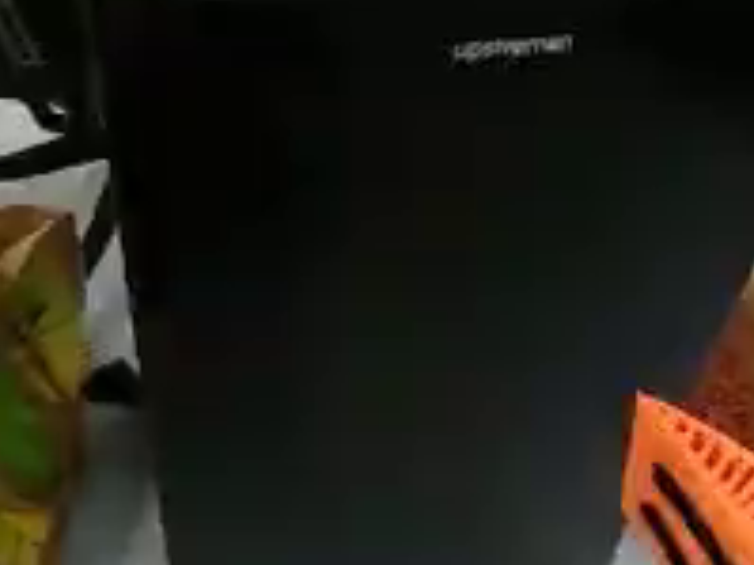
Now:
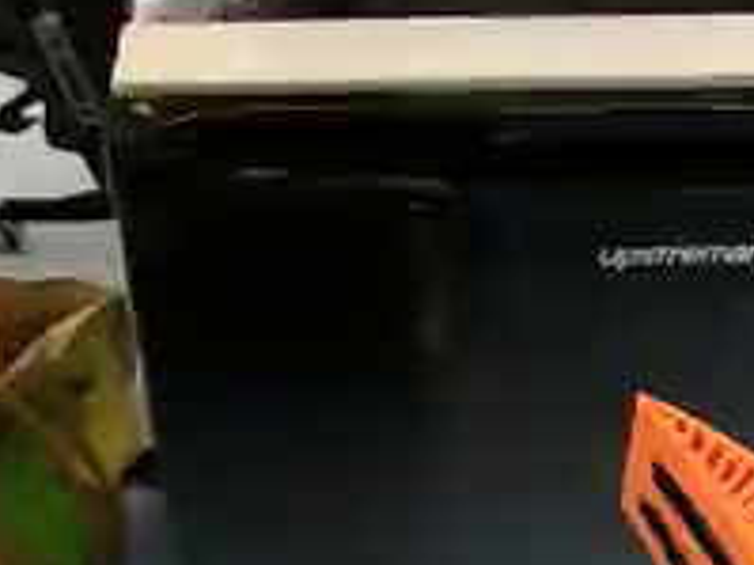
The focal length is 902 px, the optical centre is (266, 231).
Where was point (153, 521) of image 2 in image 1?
[112, 426]
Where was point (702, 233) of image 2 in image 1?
[524, 30]
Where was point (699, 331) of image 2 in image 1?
[533, 118]
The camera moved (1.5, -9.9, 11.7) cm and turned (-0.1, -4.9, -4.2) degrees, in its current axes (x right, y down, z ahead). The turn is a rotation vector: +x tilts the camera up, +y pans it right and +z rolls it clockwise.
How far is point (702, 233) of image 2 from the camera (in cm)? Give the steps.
Match in image 1: (524, 30)
Lens distortion: small
Corrected for the turn = (524, 30) rotated by (0.1, 4.9, 4.2) degrees = (625, 45)
Disparity in y = 45 − 233 = -188 px
Pixels from centre = 45 − 231 = -186 px
Depth = (focal length × move down − pixels from centre × move ahead) ÷ disparity = (902 × (-9.9) − (-186) × 11.7) ÷ (-188) = (-8929.8 − (-2176.2)) ÷ (-188) = -6753.6 ÷ (-188) = 35.9 cm
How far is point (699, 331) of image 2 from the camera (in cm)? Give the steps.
Match in image 1: (533, 118)
Lens distortion: small
Corrected for the turn = (533, 118) rotated by (0.1, 4.9, 4.2) degrees = (627, 136)
Disparity in y = 136 − 331 = -195 px
Pixels from centre = 136 − 231 = -95 px
Depth = (focal length × move down − pixels from centre × move ahead) ÷ disparity = (902 × (-9.9) − (-95) × 11.7) ÷ (-195) = (-8929.8 − (-1111.5)) ÷ (-195) = -7818.3 ÷ (-195) = 40.1 cm
